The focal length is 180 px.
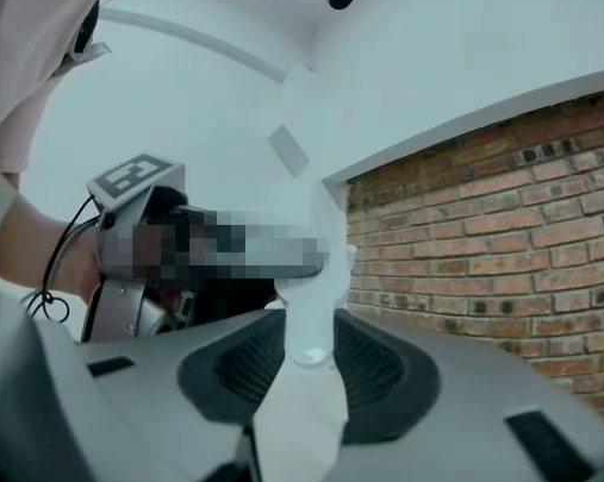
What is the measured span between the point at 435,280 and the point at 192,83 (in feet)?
4.18

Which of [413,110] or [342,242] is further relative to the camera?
[342,242]

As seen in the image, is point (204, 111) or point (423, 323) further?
point (204, 111)

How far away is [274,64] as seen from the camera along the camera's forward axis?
79.1 centimetres

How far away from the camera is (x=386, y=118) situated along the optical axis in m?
0.50

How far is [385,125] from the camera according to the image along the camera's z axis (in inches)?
19.75

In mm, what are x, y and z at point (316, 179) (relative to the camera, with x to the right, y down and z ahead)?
(63, -276, 765)

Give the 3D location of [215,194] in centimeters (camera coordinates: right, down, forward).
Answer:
(-33.9, -17.5, 64.3)

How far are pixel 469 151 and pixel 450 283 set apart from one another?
42.7cm

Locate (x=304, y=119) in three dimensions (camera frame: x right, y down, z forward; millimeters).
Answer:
(7, -595, 762)

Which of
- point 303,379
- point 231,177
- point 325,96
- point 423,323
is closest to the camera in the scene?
point 303,379

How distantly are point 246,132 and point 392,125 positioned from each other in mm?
636

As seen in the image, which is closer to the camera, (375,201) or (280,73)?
(375,201)

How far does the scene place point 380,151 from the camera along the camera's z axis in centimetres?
53.1

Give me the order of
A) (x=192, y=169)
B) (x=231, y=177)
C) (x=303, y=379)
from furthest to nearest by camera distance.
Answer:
(x=231, y=177), (x=192, y=169), (x=303, y=379)

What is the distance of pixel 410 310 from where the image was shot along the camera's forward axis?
54.2 cm

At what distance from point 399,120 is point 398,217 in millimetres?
342

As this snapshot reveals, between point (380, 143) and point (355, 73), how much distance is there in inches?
18.30

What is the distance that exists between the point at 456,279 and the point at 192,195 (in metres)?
0.93

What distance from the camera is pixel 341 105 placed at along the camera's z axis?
67.4 cm

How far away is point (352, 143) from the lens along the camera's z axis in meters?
0.62

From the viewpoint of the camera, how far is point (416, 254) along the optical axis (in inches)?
21.55

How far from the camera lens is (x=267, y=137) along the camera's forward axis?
0.80 metres
